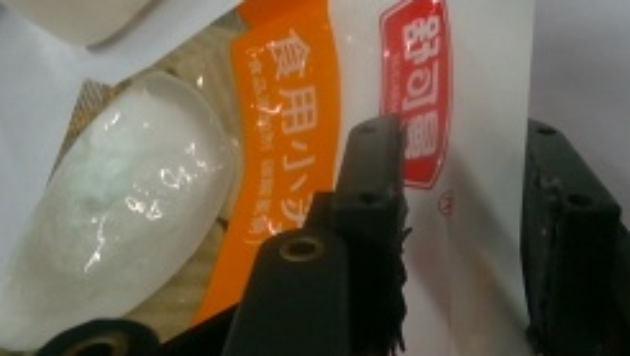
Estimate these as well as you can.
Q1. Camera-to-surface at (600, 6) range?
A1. 6.1 inches

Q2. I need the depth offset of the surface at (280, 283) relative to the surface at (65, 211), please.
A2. -4.9 inches

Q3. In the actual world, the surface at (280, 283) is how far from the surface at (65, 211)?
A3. 5.7 inches

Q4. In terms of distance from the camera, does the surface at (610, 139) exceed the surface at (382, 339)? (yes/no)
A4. yes

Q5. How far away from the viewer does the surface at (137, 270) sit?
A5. 6.4 inches

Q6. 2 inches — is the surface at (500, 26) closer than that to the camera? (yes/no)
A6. no

